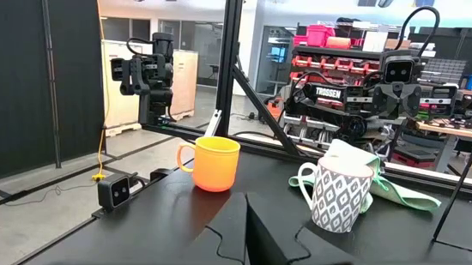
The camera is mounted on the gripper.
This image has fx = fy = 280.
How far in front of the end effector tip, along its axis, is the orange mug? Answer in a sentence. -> Looking down the gripper's axis, the fingertips are behind the orange mug by 0.38 m.
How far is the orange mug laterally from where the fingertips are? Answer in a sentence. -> The sideways correction needed to align the end effector with the orange mug is 0.01 m to the left.
